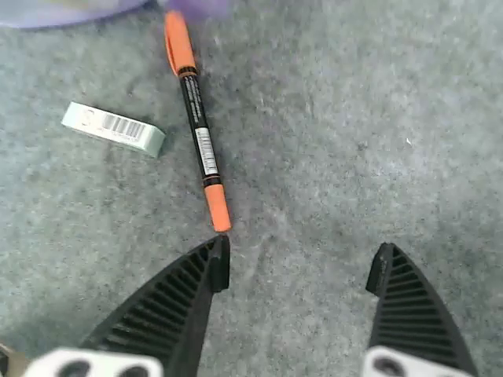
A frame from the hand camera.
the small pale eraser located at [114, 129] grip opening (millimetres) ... 15
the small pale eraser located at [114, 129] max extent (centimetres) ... 6.2
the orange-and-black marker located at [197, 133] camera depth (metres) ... 0.206
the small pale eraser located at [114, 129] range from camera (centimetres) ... 20.7
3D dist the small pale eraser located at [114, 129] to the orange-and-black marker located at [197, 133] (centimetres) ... 4.9
